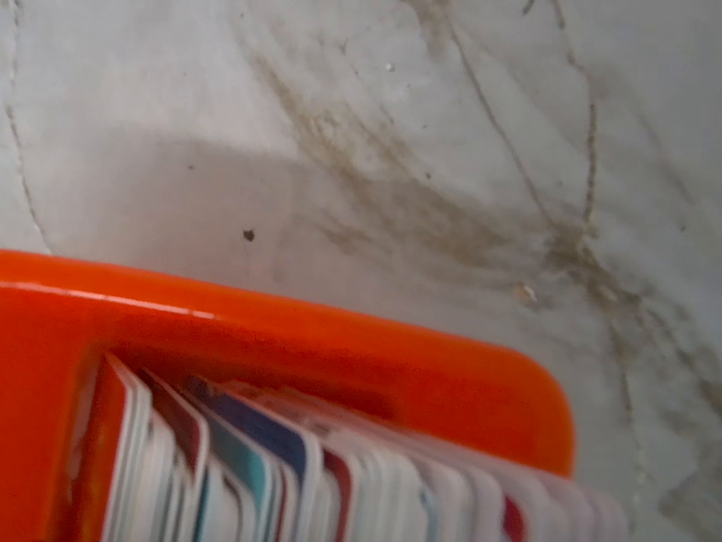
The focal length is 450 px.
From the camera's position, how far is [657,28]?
0.132m

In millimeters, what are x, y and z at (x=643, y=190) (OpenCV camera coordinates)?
(62, -17, 125)

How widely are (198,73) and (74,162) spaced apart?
1.42 inches

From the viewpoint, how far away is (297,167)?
108 millimetres

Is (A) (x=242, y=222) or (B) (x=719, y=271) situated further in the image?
(B) (x=719, y=271)

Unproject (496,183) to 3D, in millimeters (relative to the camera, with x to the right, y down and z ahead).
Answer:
(29, -18, 118)

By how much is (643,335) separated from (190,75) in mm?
119

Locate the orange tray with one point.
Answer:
[2,365]

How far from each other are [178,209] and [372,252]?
4.7cm

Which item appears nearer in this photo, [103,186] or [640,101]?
[103,186]

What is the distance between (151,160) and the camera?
3.96 inches

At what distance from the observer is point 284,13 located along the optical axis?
4.44 inches

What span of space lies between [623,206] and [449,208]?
0.130ft

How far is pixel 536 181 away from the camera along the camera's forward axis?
120 mm

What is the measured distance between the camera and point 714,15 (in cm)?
13.5

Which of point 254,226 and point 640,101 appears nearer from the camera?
point 254,226

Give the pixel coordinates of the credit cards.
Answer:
(305, 539)

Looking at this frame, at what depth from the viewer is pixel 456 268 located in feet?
0.371

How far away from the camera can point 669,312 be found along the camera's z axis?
0.402 ft
